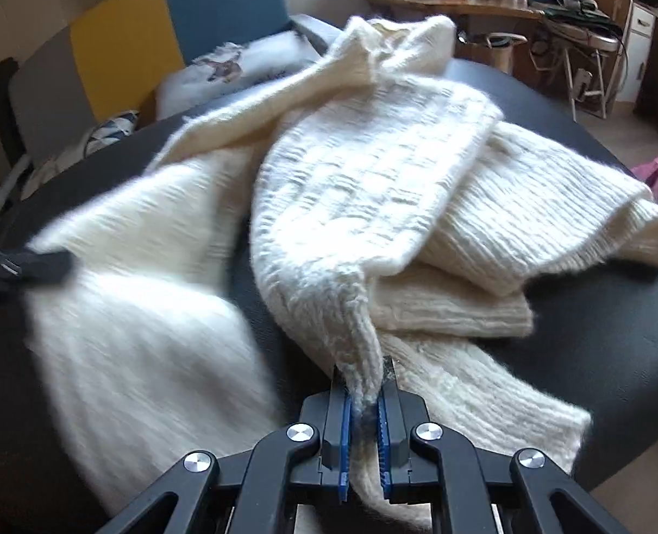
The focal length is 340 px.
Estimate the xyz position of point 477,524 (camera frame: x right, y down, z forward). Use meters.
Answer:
(0.027, 0.048, 0.044)

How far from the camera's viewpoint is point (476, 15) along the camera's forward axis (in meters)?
0.804

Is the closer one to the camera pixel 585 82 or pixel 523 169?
pixel 523 169

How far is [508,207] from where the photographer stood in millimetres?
169

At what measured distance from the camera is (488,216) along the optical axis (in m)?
0.165

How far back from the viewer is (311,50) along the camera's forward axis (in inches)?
30.85

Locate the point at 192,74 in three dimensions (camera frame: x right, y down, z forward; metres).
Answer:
(-0.402, -0.553, 0.785)

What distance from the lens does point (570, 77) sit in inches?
38.16

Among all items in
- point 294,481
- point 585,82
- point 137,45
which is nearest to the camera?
point 294,481

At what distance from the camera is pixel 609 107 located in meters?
1.141

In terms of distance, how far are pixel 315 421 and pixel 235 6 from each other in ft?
3.824

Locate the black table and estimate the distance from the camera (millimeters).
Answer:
(635, 331), 139 millimeters

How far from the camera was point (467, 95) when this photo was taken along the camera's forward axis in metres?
0.215

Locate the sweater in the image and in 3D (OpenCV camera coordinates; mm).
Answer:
(374, 174), at (24, -51, 177)

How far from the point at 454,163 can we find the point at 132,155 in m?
0.420

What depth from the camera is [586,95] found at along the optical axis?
1035mm

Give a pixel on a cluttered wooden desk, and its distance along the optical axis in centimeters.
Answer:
(450, 6), 71.9 centimeters

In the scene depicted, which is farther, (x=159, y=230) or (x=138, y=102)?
(x=138, y=102)

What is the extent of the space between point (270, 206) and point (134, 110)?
108.3 cm

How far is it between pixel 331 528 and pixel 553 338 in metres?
0.153
